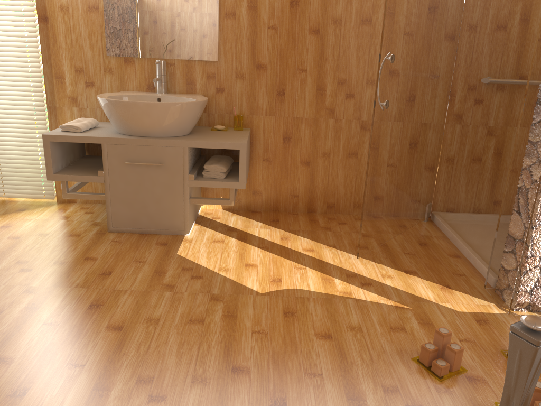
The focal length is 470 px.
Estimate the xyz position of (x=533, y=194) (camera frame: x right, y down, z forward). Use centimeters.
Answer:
(108, -3, 193)

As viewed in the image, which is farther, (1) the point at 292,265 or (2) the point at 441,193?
(2) the point at 441,193

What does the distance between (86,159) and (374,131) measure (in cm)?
184

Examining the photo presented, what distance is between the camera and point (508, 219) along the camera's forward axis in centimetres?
212

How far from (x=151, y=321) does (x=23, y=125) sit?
192cm

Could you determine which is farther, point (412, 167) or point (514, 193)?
point (412, 167)

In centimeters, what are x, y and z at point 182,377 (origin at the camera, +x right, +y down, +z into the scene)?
(-30, 60, 161)

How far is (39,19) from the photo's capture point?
2.87 metres

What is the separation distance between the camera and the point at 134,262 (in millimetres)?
2419

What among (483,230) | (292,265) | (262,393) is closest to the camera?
(262,393)

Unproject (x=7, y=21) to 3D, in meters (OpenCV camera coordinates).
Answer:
(-1.69, -1.17, 3.01)

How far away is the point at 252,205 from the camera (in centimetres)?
325

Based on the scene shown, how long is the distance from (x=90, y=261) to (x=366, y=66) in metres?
2.00

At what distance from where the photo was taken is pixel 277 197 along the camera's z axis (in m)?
3.23

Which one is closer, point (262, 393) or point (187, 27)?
point (262, 393)

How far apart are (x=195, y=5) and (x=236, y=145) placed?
94 centimetres

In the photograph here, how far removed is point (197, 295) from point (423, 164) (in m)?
1.64

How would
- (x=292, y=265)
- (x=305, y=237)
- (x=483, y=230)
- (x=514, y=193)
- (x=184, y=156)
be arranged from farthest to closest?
(x=483, y=230) → (x=305, y=237) → (x=184, y=156) → (x=292, y=265) → (x=514, y=193)

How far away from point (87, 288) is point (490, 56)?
106 inches

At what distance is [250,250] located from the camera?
103 inches

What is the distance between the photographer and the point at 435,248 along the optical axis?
9.06 ft

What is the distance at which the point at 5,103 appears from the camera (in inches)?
120

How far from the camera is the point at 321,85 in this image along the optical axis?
2992 mm
